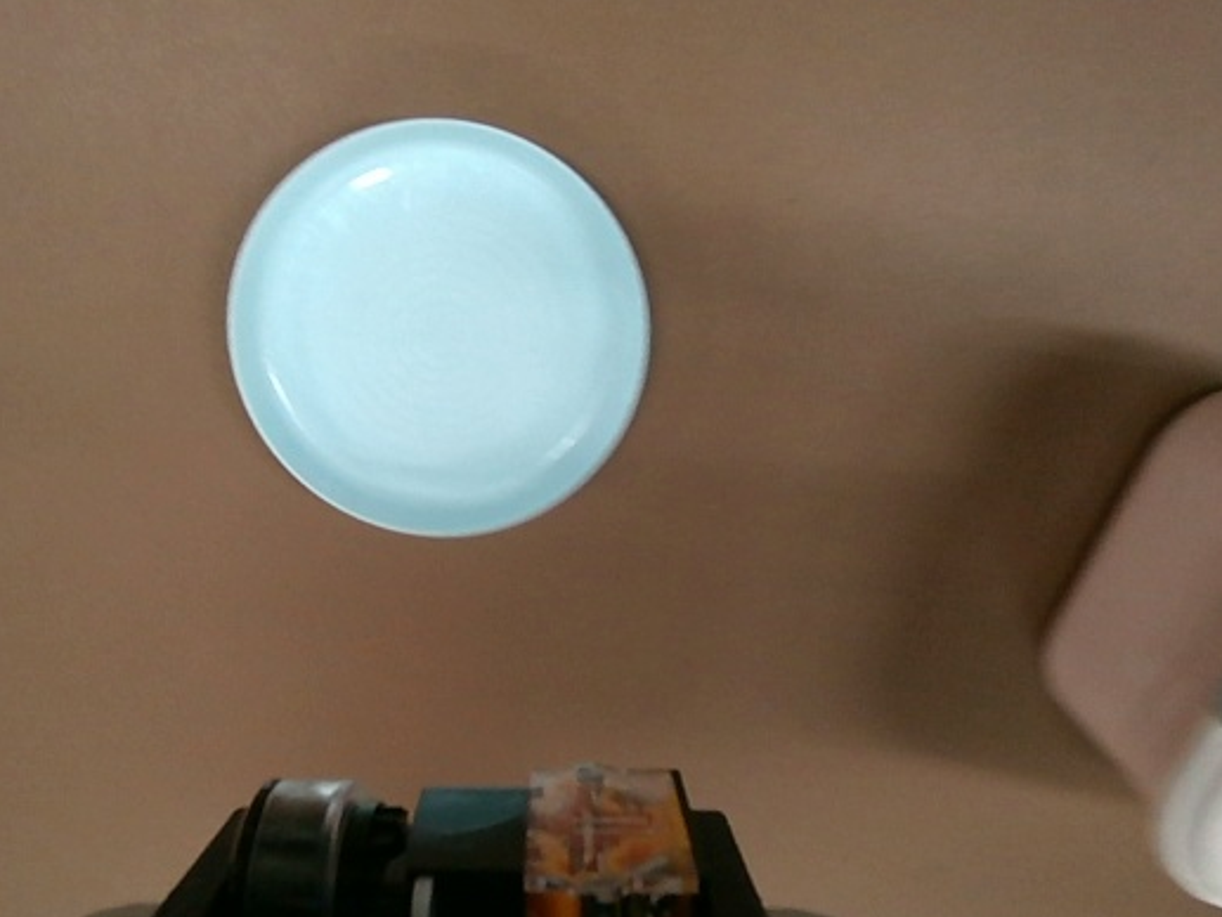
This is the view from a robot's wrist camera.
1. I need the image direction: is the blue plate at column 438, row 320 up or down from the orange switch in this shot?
up
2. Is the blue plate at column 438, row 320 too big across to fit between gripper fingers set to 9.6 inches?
No
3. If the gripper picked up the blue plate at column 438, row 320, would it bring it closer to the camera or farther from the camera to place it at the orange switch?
closer
